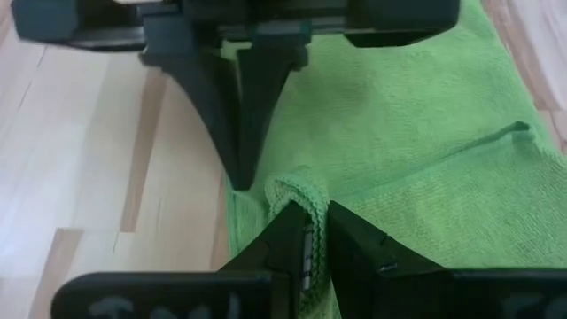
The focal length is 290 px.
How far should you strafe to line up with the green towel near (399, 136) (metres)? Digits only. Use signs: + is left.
-0.062

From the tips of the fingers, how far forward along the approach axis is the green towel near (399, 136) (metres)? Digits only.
0.078

